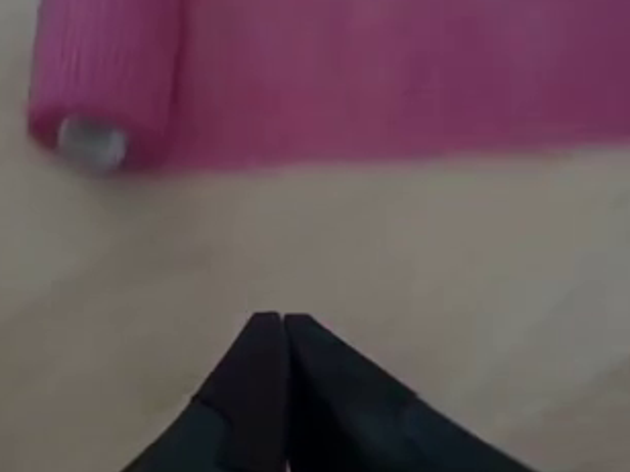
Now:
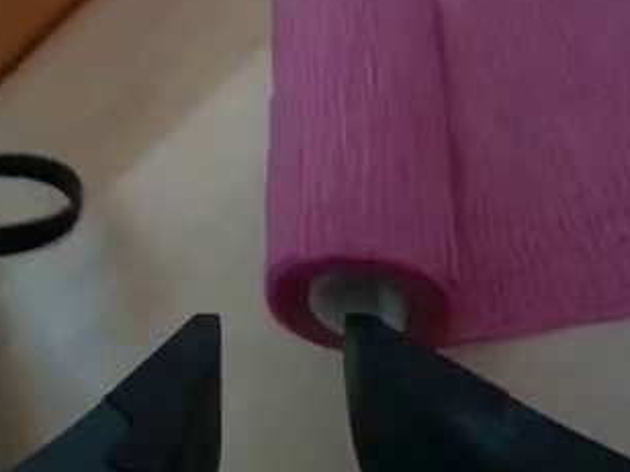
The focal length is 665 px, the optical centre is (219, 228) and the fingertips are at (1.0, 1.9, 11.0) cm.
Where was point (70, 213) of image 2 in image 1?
out of view
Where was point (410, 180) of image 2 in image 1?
[145, 54]
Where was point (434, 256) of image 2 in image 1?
[150, 112]
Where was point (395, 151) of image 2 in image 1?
[139, 31]
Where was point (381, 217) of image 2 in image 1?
[118, 81]
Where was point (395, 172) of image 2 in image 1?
[136, 47]
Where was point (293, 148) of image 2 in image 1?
[61, 13]
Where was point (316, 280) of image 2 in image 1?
[67, 117]
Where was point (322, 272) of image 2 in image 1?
[72, 113]
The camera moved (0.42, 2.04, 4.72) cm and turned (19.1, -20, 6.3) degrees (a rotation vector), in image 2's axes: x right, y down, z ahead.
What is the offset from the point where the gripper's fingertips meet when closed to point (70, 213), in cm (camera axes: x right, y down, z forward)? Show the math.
Same point in image 1: out of view, so can't triangulate
Estimated depth ~ 20.2 cm
Right of the camera = (x - centre x) * depth / focal length = (70 - 219) * 20.2 / 665 = -4.5 cm
Down from the camera = (y - centre y) * depth / focal length = (213 - 228) * 20.2 / 665 = -0.5 cm
From the fingertips = (right, down, depth) - fingertips = (-4.5, -0.5, 20.2) - (1.0, 1.9, 11.0) = (-5.5, -2.4, 9.2) cm
Between the fingers? no
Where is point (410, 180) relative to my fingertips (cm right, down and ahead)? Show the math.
Same point in image 1: (145, 54)
Lens distortion: small
Corrected for the turn = (145, 54) rotated by (-19.1, 20, -6.3) degrees = (375, 276)
Parallax in y = 276 - 180 = 96 px
Pixels from centre = 276 - 228 = 48 px
Depth = (focal length * move down - pixels from centre * move ahead) / parallax = (665 * 2.04 - 48 * 4.72) / 96 = (1356.6 - 226.56) / 96 = 1130.04 / 96 = 11.8 cm
Right of the camera = (x - centre x) * depth / focal length = (410 - 219) * 11.8 / 665 = 3.4 cm
Down from the camera = (y - centre y) * depth / focal length = (180 - 228) * 11.8 / 665 = -0.9 cm
From the fingertips = (right, down, depth) - fingertips = (3.4, -0.9, 11.8) - (1.0, 1.9, 11.0) = (2.4, -2.8, 0.8) cm
Between the fingers? no
